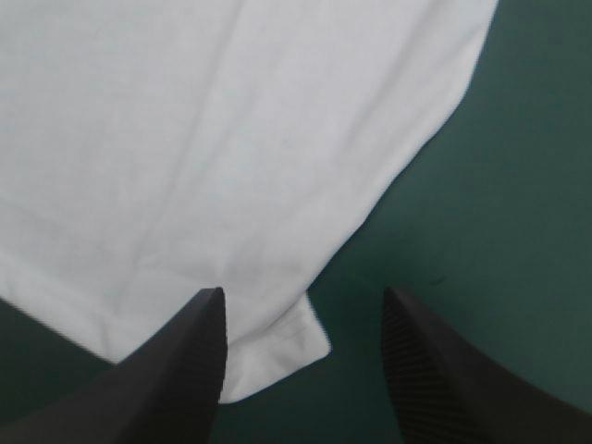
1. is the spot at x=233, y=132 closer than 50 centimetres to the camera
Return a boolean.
true
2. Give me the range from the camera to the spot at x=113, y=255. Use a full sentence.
In camera coordinates, the spot at x=113, y=255 has a depth of 23.6 centimetres.
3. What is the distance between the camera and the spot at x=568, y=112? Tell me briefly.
The scene depth at the spot at x=568, y=112 is 21.2 centimetres.
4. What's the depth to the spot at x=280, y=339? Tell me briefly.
The depth of the spot at x=280, y=339 is 21.6 centimetres.
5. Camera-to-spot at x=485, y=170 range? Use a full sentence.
The spot at x=485, y=170 lies at roughly 21.4 centimetres from the camera.
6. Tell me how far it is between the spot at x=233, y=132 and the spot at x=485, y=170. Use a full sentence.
The segment joining the spot at x=233, y=132 and the spot at x=485, y=170 has a length of 12.4 centimetres.
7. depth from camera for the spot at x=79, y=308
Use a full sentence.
The distance between the lens and the spot at x=79, y=308 is 23.4 centimetres.
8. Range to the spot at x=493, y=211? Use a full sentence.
The camera sees the spot at x=493, y=211 at a depth of 21.0 centimetres.
